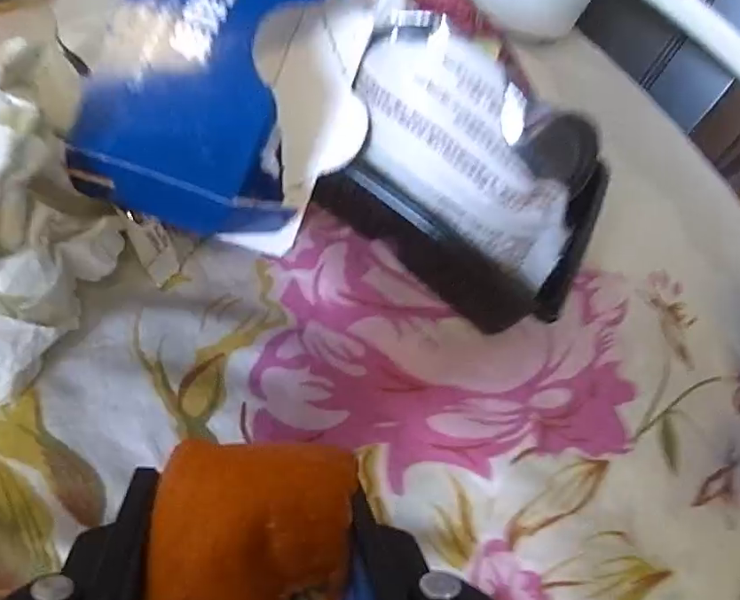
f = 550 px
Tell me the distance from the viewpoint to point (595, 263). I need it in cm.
approx. 24.0 cm
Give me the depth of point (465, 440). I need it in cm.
approx. 16.8 cm
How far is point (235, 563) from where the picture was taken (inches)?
approx. 3.1 in
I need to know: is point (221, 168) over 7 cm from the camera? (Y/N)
Y
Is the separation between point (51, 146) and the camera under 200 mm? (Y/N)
Y
